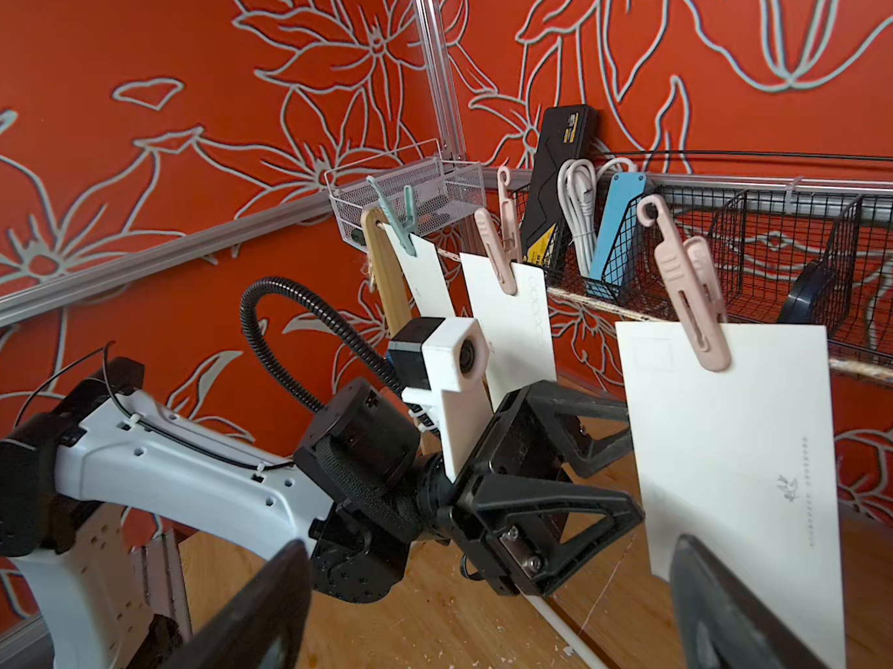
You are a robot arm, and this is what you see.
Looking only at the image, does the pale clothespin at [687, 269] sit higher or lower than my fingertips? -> higher
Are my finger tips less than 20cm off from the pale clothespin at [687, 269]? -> yep
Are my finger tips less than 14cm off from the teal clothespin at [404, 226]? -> nope
